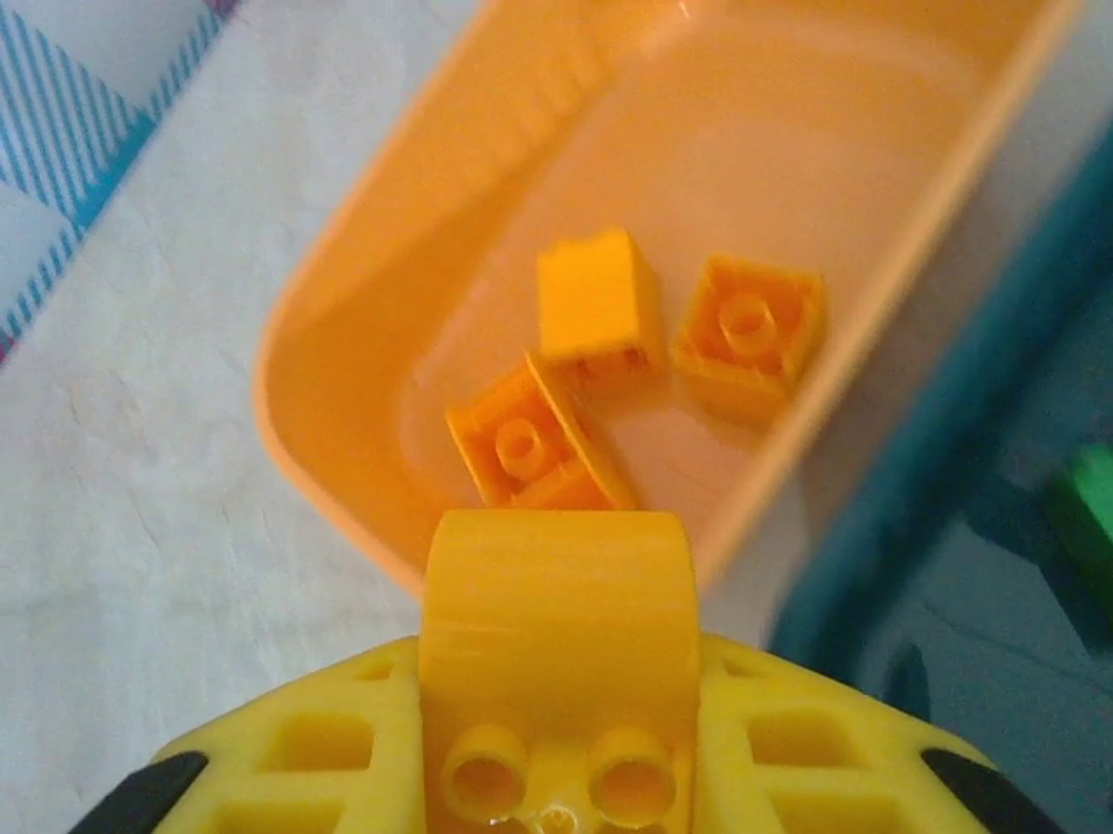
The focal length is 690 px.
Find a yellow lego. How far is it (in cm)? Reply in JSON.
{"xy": [743, 348], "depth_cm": 17.9}
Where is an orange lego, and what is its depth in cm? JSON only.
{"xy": [527, 447], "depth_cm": 20.0}
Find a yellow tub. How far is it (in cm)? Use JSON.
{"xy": [802, 134], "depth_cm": 23.4}
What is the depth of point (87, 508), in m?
0.33
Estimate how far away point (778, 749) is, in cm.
6.6
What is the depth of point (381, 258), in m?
0.24
